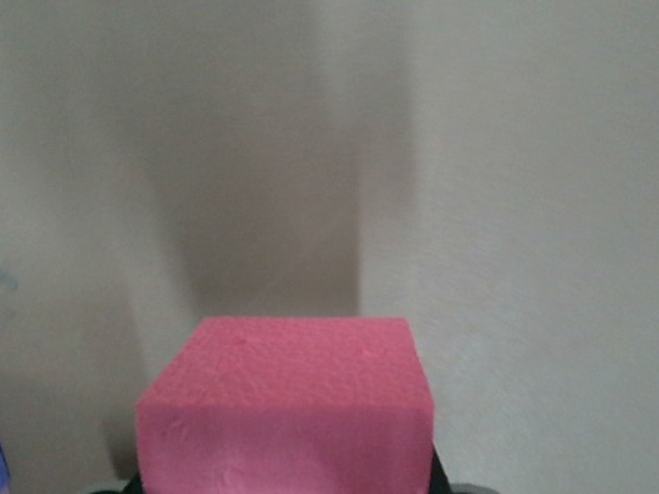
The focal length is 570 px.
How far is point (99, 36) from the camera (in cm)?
19.7
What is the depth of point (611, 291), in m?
0.216
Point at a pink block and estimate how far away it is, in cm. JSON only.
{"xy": [286, 431], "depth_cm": 11.0}
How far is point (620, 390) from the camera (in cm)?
22.8
